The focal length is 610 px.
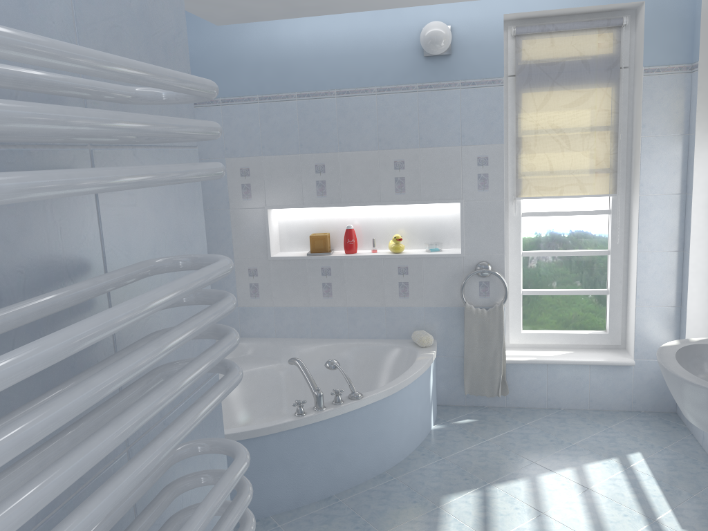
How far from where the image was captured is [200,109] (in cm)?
398

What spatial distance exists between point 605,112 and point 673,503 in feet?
7.17

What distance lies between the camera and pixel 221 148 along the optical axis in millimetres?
3997

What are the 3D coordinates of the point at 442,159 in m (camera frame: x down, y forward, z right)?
(-0.65, 3.74, 0.54)

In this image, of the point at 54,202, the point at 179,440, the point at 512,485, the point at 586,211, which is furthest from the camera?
the point at 586,211

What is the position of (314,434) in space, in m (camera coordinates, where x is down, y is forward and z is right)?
(0.81, 2.92, -0.19)

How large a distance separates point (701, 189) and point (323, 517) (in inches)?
105

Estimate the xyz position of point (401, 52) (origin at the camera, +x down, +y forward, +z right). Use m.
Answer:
(-1.27, 3.67, 0.28)

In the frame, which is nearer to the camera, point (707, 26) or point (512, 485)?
point (512, 485)

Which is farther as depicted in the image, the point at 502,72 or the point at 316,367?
the point at 316,367

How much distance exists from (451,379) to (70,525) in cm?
373

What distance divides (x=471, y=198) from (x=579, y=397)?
142 cm

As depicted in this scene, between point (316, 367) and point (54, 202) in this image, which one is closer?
point (54, 202)

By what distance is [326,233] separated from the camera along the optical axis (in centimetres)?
412

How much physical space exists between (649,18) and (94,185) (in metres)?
3.72

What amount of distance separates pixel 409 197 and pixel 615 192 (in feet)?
4.11

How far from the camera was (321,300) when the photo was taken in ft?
13.3

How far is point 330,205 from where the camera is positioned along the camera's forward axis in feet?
12.9

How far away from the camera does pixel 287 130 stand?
3.89 meters

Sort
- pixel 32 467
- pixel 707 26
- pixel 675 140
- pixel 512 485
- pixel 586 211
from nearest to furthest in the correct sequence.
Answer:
1. pixel 32 467
2. pixel 512 485
3. pixel 707 26
4. pixel 675 140
5. pixel 586 211

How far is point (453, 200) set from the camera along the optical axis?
3.77 m

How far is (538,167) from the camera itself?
3.80 meters

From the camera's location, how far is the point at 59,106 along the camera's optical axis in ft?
1.25
